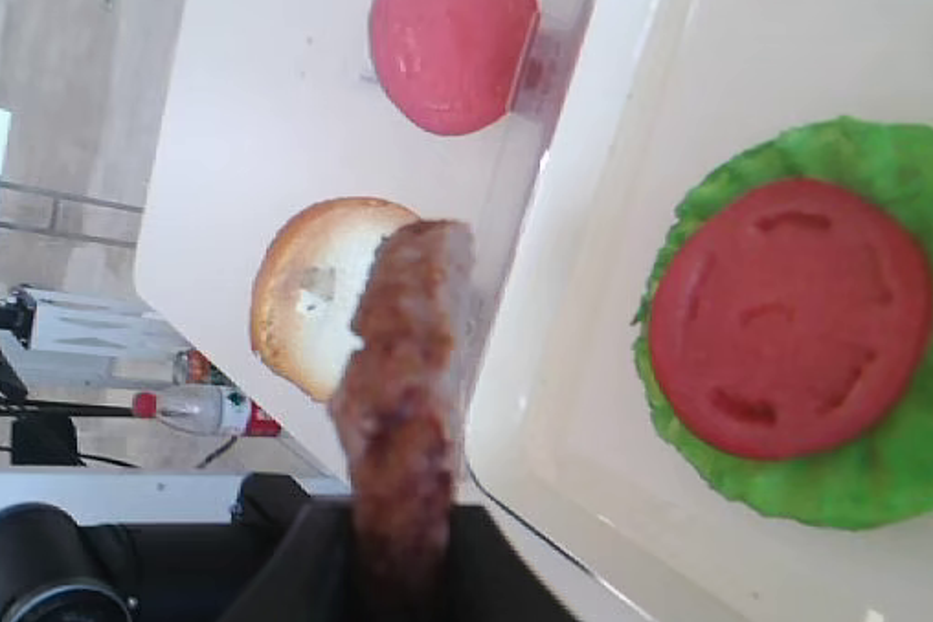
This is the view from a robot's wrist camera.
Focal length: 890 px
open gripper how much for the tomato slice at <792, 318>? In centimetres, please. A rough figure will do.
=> It measures about 8 centimetres.
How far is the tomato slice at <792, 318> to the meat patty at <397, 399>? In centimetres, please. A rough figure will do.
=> It comes to 19 centimetres.
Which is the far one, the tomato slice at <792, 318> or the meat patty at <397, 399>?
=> the tomato slice
